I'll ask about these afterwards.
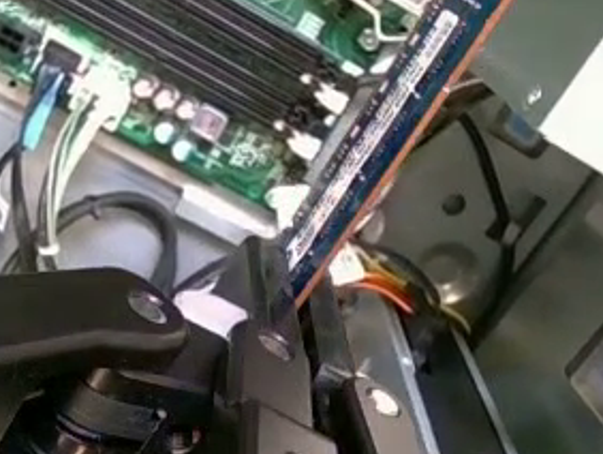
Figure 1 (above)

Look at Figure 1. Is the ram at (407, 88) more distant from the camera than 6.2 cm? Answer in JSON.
{"estimate": true}
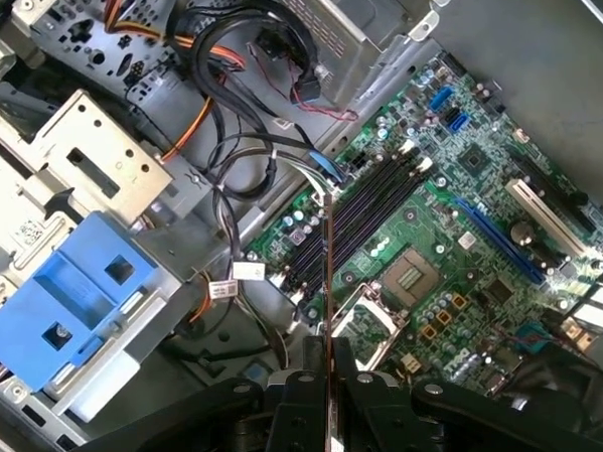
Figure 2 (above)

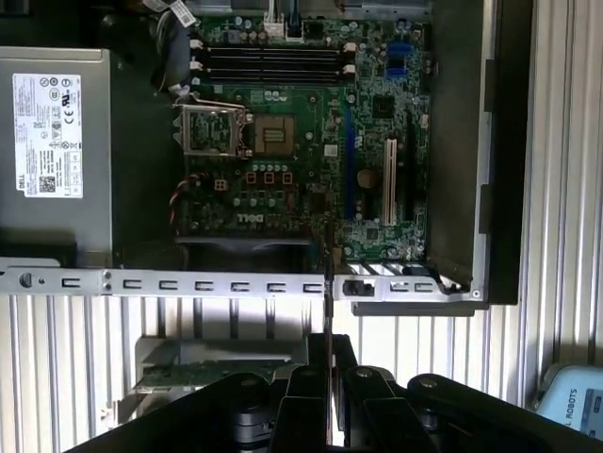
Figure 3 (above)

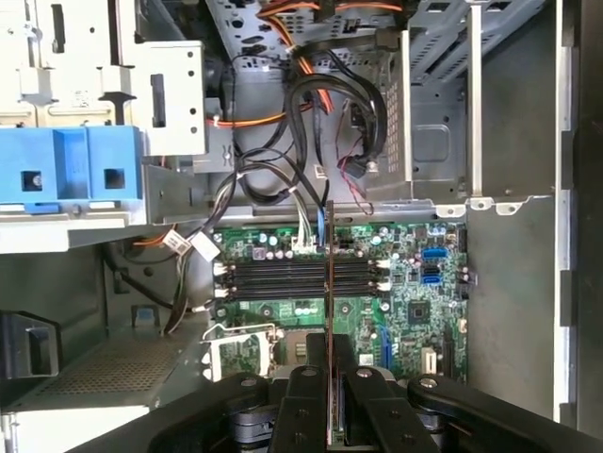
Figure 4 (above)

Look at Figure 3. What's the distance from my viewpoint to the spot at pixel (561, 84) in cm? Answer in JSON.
{"estimate_cm": 38.9}
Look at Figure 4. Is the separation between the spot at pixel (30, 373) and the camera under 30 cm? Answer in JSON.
{"estimate": true}
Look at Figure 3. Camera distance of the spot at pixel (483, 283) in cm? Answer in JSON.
{"estimate_cm": 23.4}
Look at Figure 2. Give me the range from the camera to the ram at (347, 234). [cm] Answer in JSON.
{"estimate_cm": 33.4}
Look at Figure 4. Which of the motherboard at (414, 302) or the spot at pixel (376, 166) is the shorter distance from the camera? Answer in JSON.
{"estimate": "spot at pixel (376, 166)"}
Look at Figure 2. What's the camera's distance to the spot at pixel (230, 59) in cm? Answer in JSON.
{"estimate_cm": 29.0}
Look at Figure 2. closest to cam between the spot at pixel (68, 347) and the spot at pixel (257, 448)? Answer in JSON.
{"estimate": "spot at pixel (257, 448)"}
